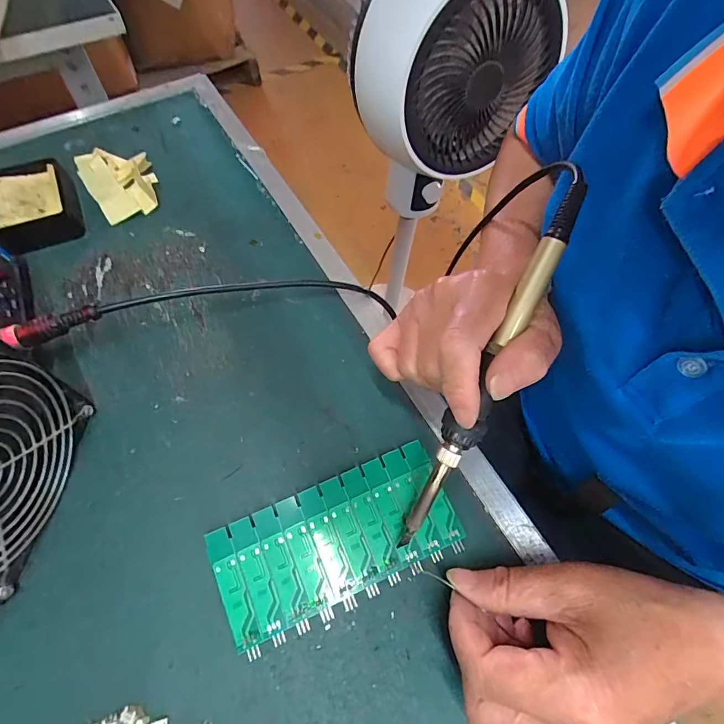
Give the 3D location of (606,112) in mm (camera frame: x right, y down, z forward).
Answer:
(135, -138, 236)

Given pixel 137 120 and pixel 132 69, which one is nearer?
pixel 137 120

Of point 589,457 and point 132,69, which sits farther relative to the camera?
point 132,69

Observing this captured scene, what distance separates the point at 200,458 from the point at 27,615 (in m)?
0.116

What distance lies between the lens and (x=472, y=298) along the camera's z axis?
212mm

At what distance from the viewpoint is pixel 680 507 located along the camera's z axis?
0.273 m

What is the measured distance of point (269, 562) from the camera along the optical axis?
241mm

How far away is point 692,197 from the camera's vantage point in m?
0.183

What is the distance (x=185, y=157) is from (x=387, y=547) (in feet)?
1.215

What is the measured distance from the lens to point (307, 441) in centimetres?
28.2

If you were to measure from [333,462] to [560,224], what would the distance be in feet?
0.624

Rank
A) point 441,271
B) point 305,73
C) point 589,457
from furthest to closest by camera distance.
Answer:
point 305,73
point 441,271
point 589,457

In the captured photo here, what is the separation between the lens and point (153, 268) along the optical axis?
1.110 ft

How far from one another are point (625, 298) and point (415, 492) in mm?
168

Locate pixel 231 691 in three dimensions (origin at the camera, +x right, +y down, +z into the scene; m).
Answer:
(-0.067, 0.171, 0.221)

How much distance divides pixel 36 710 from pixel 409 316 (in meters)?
0.280

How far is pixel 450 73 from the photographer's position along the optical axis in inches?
18.64

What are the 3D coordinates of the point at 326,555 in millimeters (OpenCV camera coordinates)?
(-20, 111, 245)

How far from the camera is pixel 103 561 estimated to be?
0.242 metres

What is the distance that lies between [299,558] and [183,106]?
42.8 cm

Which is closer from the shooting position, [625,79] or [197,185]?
[625,79]

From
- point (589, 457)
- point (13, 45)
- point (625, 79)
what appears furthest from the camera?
point (13, 45)

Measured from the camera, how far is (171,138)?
40.0cm
